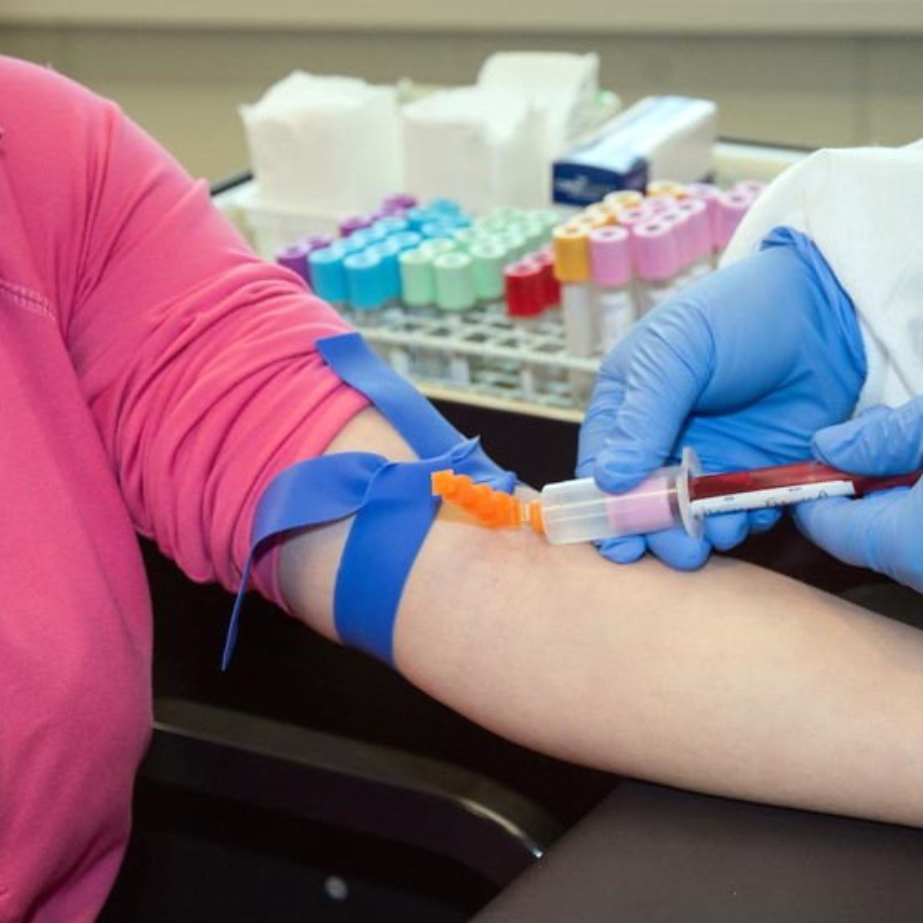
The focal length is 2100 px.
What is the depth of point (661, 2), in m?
1.333
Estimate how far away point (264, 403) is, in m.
0.650
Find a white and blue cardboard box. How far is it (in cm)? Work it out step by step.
Position in the image: (640, 151)
Edge pixels: (553, 186), (716, 119)
Size in pixels = sqrt((716 - 553)^2 + (186 - 119)^2) = 176 px
Real size: about 8.4 cm
Distance from the camera = focal length * real size / size in pixels = 2100 * 8.4 / 176 = 100.2 cm
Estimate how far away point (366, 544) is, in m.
0.634
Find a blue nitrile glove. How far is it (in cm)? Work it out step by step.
Position in the image: (725, 384)
Edge pixels: (605, 551), (832, 271)
Size in pixels = sqrt((832 - 605)^2 + (551 - 271)^2) = 360 px
Real size: about 11.3 cm
Distance from the camera = focal length * real size / size in pixels = 2100 * 11.3 / 360 = 65.9 cm
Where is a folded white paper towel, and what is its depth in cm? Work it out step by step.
Position in the image: (324, 144)
Edge pixels: (246, 137), (401, 149)
Size in pixels = sqrt((401 - 246)^2 + (149 - 137)^2) = 155 px
Real size: about 7.6 cm
Distance from the camera = focal length * real size / size in pixels = 2100 * 7.6 / 155 = 103.0 cm
